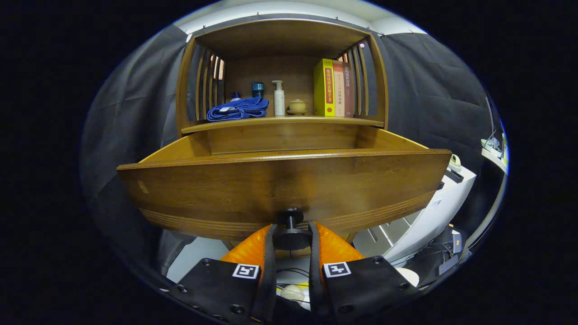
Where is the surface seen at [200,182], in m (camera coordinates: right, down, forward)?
(-0.095, 0.017, 0.131)

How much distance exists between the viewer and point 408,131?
89.0 cm

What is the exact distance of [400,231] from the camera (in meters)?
0.351

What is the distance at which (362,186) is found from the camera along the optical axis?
14.8 cm

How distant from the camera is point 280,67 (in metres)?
0.534

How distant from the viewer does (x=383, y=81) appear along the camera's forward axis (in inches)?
10.63

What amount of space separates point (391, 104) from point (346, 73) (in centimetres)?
67.6

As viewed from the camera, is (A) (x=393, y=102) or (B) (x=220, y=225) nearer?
(B) (x=220, y=225)

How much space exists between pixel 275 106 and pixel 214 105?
0.864 feet

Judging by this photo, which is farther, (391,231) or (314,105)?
(314,105)

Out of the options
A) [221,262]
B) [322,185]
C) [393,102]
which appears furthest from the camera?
[393,102]

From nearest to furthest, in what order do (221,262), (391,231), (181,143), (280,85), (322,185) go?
(221,262), (322,185), (181,143), (391,231), (280,85)

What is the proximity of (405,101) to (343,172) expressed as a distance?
1.245 meters

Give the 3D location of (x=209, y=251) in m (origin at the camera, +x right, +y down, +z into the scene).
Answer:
(-0.529, 0.603, 0.675)

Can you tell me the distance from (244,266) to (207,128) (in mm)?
347

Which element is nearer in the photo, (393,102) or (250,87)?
(250,87)

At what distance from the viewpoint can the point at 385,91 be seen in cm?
28.0

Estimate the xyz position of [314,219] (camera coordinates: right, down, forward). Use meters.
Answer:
(0.025, 0.067, 0.158)

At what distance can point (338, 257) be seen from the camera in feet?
0.253

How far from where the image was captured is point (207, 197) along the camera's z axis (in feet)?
0.455

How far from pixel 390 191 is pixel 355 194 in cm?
5.6

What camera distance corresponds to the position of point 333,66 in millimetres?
406

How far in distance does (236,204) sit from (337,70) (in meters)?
0.580
